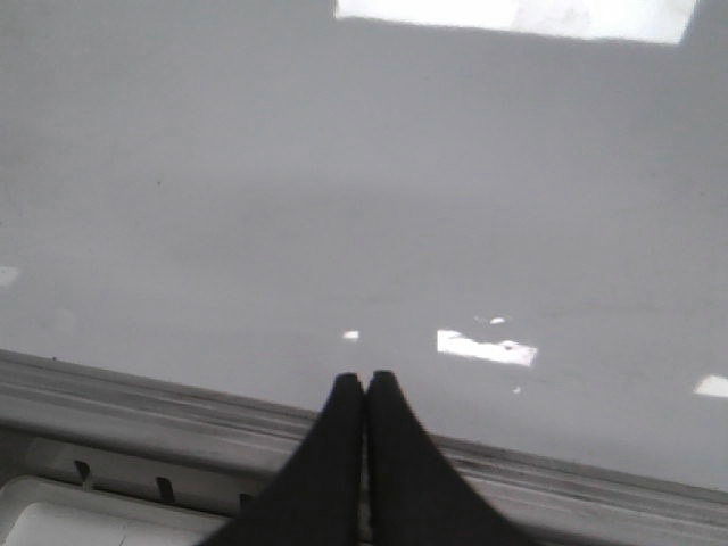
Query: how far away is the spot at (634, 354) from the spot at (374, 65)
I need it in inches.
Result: 4.2 inches
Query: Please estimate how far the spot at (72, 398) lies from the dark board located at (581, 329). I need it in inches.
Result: not in the image
